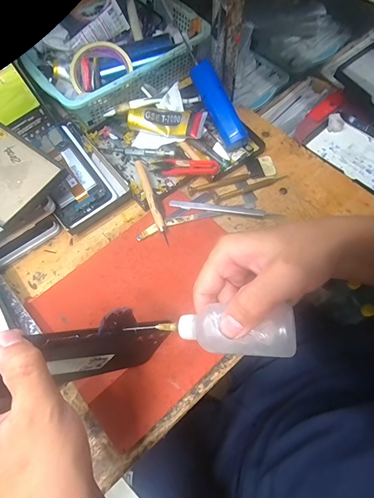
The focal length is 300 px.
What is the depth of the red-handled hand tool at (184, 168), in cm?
43.4
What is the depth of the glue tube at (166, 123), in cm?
45.4
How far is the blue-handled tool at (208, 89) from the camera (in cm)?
44.6
